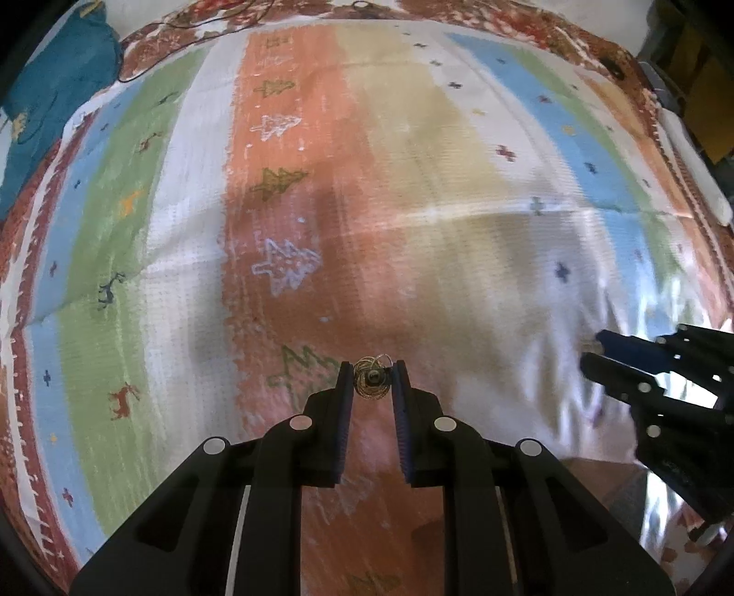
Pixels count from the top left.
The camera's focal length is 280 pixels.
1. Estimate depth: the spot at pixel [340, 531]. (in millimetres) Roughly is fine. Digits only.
120
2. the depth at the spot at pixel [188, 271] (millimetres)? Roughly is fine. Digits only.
154
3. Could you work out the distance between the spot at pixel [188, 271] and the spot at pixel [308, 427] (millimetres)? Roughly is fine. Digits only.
141
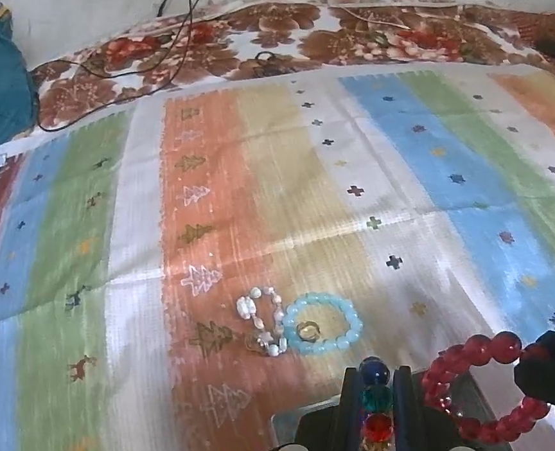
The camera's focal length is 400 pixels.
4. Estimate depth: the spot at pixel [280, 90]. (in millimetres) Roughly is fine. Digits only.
675
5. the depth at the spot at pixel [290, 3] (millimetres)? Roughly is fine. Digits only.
876
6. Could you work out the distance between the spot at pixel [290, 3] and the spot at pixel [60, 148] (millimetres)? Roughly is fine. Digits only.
617
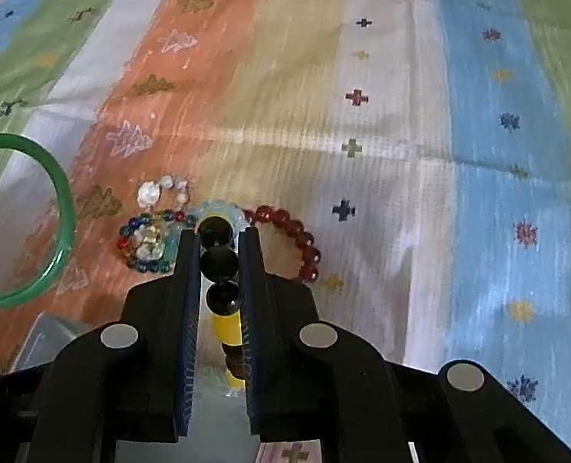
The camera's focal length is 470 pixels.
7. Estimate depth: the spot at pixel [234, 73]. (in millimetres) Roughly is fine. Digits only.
422
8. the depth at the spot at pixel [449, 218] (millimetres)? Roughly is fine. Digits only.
336
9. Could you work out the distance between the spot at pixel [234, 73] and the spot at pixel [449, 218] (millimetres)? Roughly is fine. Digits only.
236
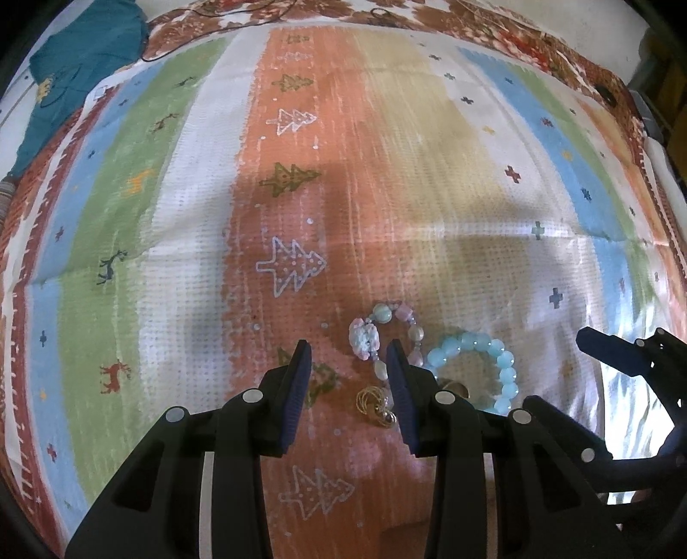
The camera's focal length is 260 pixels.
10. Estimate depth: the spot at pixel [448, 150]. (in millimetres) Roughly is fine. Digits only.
191
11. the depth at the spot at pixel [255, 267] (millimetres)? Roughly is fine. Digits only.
152
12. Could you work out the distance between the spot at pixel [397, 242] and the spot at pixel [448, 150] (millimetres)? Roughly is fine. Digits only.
105
